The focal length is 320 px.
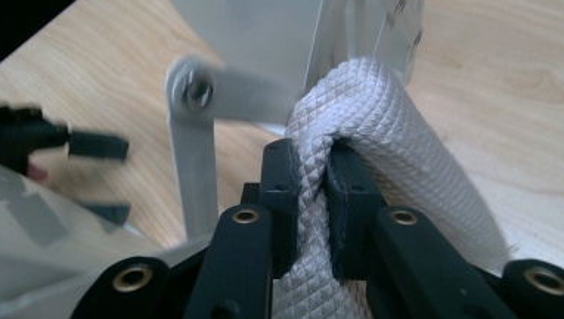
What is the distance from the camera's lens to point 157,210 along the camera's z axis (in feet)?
0.772

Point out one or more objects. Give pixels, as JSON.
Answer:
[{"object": "thick white woven rope", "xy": [380, 127]}]

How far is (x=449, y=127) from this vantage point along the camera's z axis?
210 millimetres

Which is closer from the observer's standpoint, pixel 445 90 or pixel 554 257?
pixel 554 257

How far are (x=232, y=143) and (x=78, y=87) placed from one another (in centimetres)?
19.5

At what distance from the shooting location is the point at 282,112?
0.113 metres

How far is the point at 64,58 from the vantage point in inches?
13.83

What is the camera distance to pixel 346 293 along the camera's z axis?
0.268 feet

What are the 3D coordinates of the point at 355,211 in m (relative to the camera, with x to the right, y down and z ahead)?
(0.017, 0.012, 0.077)

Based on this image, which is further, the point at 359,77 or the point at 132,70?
the point at 132,70

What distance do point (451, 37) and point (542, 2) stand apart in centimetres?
7.0

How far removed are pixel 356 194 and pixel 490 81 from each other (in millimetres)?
198

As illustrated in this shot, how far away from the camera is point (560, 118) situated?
195mm

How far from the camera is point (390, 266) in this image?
0.208ft

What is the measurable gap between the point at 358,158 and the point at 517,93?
0.593 ft

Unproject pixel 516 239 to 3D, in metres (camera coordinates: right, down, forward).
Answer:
(0.126, 0.043, 0.173)

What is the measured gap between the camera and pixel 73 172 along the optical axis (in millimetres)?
273

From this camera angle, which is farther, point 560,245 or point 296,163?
point 560,245
